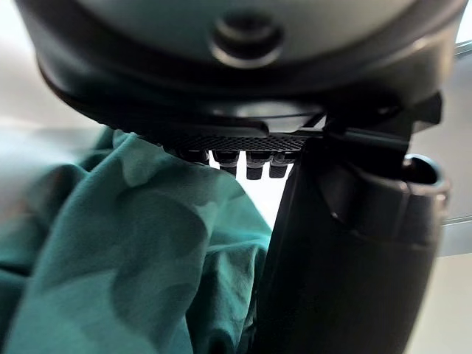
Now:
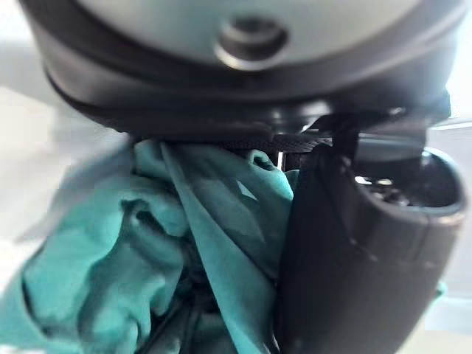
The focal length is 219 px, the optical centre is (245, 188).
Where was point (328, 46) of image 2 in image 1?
moved
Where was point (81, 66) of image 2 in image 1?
moved
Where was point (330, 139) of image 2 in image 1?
moved
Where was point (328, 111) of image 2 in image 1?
moved
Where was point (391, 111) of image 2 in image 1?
moved
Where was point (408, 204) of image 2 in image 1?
moved
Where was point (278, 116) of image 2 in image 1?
moved
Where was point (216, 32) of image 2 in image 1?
moved
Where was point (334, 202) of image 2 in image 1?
moved
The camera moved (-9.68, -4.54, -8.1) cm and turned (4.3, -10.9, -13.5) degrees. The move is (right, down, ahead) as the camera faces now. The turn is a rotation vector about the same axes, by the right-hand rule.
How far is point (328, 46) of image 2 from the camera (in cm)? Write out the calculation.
In image 1: it moved, so can't triangulate
Depth by eye ≈ 4.3 cm
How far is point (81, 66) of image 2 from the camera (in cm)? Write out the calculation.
In image 1: it moved, so can't triangulate
Depth by eye ≈ 4.7 cm
